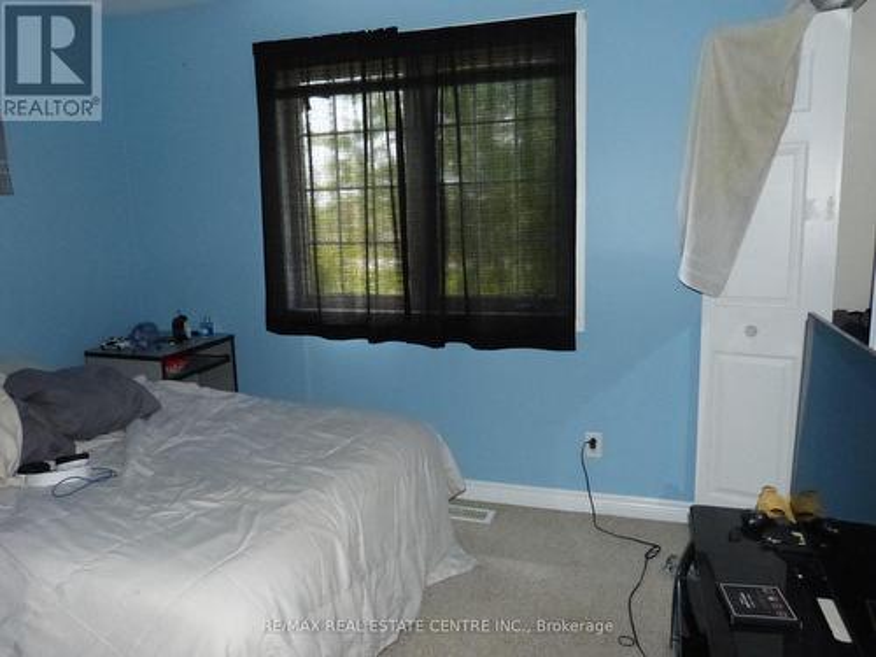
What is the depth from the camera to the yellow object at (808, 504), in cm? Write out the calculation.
Edges: (790, 506), (822, 506)
Actual size across the view ~ 7.5 cm
Size in pixels = 822 - 790 = 32 px
Focal length ~ 650 px
Distance from the camera = focal length * actual size / size in pixels = 650 * 7.5 / 32 = 152.3 cm
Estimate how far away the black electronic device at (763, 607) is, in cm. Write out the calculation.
Edges: (718, 586), (798, 623)
Actual size across the view ~ 18.9 cm
Size in pixels = sqrt((798 - 718)**2 + (623 - 586)**2) = 88 px
Distance from the camera = focal length * actual size / size in pixels = 650 * 18.9 / 88 = 139.6 cm
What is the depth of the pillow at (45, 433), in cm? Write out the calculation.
Edges: (22, 401), (22, 465)
Actual size across the view ~ 21.4 cm
Size in pixels = 465 - 401 = 64 px
Distance from the camera = focal length * actual size / size in pixels = 650 * 21.4 / 64 = 217.3 cm
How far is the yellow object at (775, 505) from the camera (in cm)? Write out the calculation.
Edges: (755, 506), (791, 506)
Actual size across the view ~ 10.2 cm
Size in pixels = 791 - 755 = 36 px
Distance from the camera = focal length * actual size / size in pixels = 650 * 10.2 / 36 = 184.2 cm
